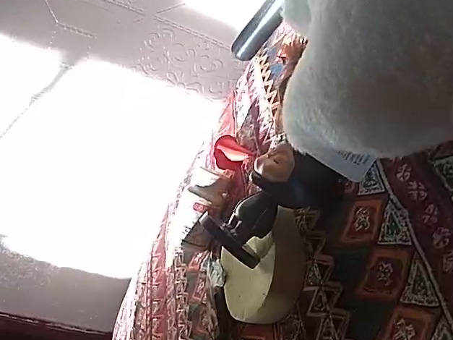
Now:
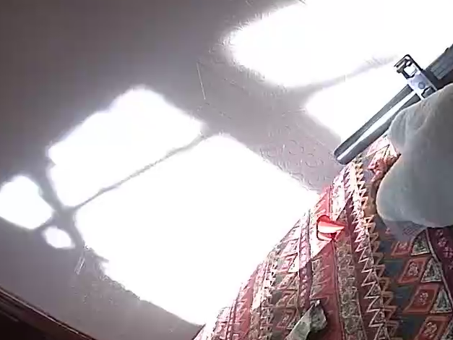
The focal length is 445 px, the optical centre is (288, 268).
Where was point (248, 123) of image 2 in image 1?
[117, 35]
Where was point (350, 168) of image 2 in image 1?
[253, 65]
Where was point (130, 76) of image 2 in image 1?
out of view
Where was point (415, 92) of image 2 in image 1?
out of view
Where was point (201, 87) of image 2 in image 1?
[49, 8]
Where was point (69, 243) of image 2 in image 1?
out of view
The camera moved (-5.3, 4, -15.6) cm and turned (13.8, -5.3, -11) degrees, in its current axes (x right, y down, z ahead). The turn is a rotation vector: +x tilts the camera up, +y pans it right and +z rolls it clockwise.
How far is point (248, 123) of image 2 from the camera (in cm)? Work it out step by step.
Same point in image 1: (117, 35)
Lens distortion: too large to triangulate
Depth ~ 69.6 cm
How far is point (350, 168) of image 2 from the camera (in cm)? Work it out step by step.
Same point in image 1: (253, 65)
Lens distortion: too large to triangulate
Depth ~ 62.9 cm
